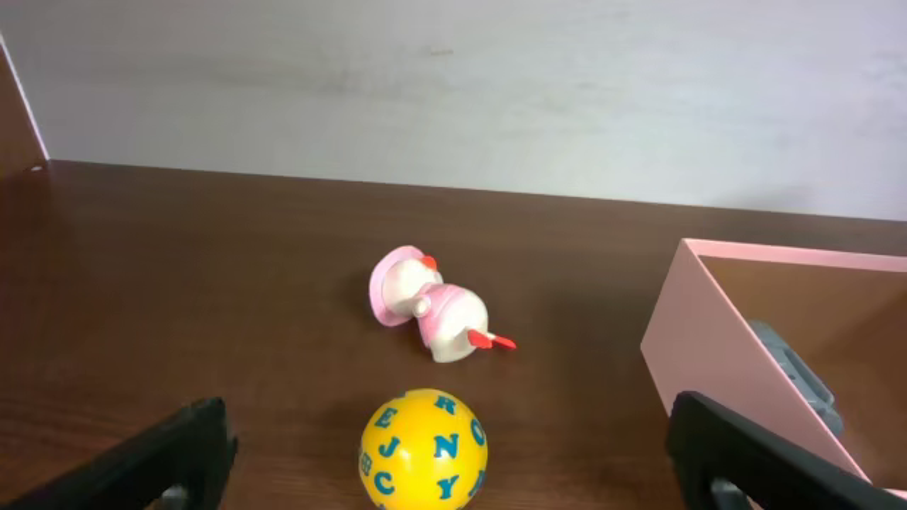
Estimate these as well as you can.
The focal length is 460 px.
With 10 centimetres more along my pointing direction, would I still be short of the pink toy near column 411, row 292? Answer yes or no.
yes
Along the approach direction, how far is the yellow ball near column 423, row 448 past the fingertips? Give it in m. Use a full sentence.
Along where the gripper points, the separation between its tips and the yellow ball near column 423, row 448 is 0.088 metres.
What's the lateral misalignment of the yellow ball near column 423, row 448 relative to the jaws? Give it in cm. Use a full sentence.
The side offset from the fingertips to the yellow ball near column 423, row 448 works out to 1.5 centimetres to the left.
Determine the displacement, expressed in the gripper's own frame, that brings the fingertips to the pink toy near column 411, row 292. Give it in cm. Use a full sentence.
The gripper should go 3.3 centimetres to the left, 10.6 centimetres down and 23.1 centimetres forward.
